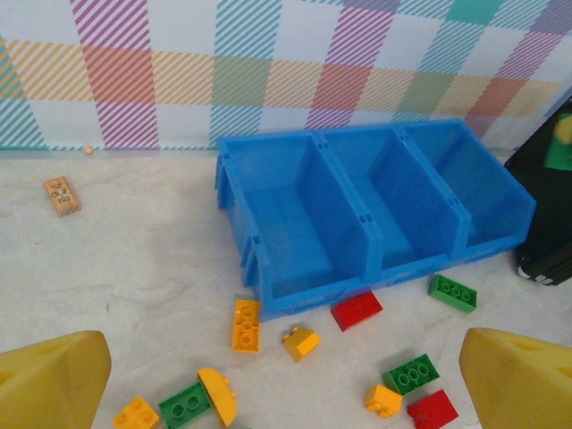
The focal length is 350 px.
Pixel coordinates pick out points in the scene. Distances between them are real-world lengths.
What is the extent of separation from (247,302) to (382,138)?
0.350m

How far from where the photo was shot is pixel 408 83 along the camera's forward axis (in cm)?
63.1

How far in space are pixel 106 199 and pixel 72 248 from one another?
89 mm

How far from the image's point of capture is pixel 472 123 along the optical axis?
0.754 m

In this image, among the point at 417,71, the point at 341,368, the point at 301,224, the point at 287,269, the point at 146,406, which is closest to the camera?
the point at 146,406

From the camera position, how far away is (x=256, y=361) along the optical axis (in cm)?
42.4

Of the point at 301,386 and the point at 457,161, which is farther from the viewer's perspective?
the point at 457,161

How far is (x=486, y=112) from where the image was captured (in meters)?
0.736

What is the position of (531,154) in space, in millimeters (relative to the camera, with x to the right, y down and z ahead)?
(479, -118, 665)

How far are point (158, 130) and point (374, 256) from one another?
0.409m

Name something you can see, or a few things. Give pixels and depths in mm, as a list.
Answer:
- blue three-compartment bin (357,214): 447 mm
- small tan block (61,195): 489 mm

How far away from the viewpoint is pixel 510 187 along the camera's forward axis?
55.9 cm

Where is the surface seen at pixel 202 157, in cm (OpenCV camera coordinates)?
(-13.7, -10.1, 61.1)

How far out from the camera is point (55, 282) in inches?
16.96

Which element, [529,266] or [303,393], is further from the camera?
[529,266]

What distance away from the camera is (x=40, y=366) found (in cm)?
7.0

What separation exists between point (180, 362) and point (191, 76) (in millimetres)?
401

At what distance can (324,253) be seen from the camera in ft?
1.742
